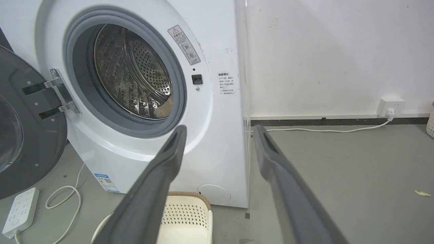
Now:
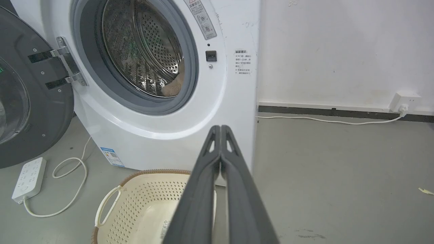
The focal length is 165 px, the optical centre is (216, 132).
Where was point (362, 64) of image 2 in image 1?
[345, 75]
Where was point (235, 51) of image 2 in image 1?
[218, 74]
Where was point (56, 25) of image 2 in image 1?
[50, 58]
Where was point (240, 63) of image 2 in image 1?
[224, 85]
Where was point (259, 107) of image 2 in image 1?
[252, 121]
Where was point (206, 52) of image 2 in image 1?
[192, 76]
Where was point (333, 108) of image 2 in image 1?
[323, 118]
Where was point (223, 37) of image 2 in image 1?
[206, 62]
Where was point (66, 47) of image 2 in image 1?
[59, 78]
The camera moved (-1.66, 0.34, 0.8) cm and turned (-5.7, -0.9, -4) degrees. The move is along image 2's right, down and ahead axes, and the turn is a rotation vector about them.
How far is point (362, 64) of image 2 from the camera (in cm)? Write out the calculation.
Same point in image 1: (345, 75)
Lens distortion: too large to triangulate
Depth: about 69.6 cm
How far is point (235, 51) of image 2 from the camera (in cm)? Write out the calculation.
Same point in image 1: (218, 74)
Lens distortion: small
Corrected for the turn = (218, 74) rotated by (5.7, 0.9, 4) degrees = (226, 55)
Parallax in x = 226 - 235 = -9 px, too small to triangulate
Depth: about 32.2 cm
